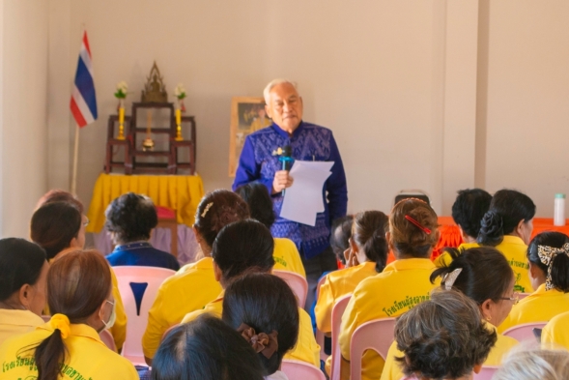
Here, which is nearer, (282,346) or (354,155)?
(282,346)

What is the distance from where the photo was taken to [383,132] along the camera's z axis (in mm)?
6705

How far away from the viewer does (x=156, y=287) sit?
3.32 metres

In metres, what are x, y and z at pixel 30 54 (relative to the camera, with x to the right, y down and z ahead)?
(-1.77, -0.94, 5.69)

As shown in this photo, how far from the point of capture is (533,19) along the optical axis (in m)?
6.69

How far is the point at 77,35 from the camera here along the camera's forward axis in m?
6.48

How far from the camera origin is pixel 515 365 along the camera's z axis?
135 cm

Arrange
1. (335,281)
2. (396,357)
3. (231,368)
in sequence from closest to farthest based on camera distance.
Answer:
1. (231,368)
2. (396,357)
3. (335,281)

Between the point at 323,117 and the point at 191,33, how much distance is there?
1.26 meters

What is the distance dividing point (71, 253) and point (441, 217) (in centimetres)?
459

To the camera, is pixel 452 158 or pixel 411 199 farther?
pixel 452 158

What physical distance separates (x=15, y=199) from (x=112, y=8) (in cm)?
197

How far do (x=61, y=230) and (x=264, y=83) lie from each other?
3698 mm

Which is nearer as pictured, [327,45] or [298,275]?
[298,275]

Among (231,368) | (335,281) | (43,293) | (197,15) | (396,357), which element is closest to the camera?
(231,368)

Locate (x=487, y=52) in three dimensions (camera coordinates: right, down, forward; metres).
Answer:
(1.68, -1.14, 6.71)

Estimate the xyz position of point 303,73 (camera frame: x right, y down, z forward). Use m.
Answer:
(0.16, -0.95, 6.64)

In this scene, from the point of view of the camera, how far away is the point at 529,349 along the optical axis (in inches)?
54.2

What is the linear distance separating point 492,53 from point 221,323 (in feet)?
18.6

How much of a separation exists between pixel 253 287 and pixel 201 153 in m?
4.76

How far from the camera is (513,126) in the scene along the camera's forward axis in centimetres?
677

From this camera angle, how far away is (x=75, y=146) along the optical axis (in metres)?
6.12

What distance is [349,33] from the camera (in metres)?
6.62
